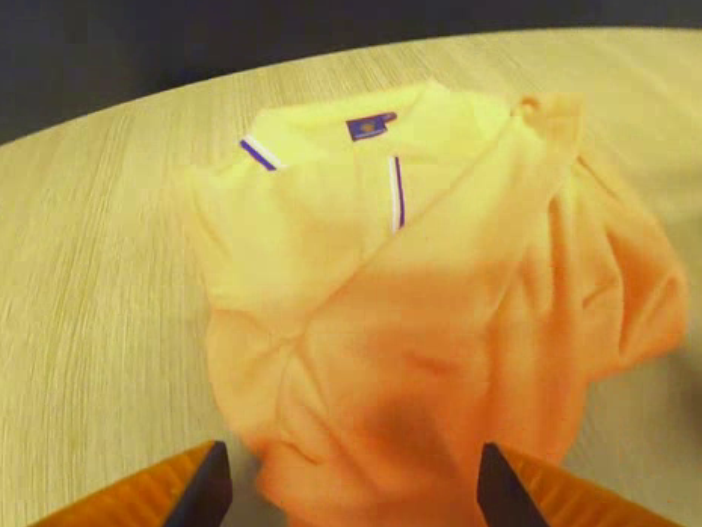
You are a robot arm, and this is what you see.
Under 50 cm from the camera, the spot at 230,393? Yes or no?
yes
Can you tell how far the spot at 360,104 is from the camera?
In camera coordinates, the spot at 360,104 has a depth of 37.8 cm.
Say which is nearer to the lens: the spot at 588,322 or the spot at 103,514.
Between the spot at 103,514 and the spot at 588,322, the nearer to the camera turns out to be the spot at 103,514.
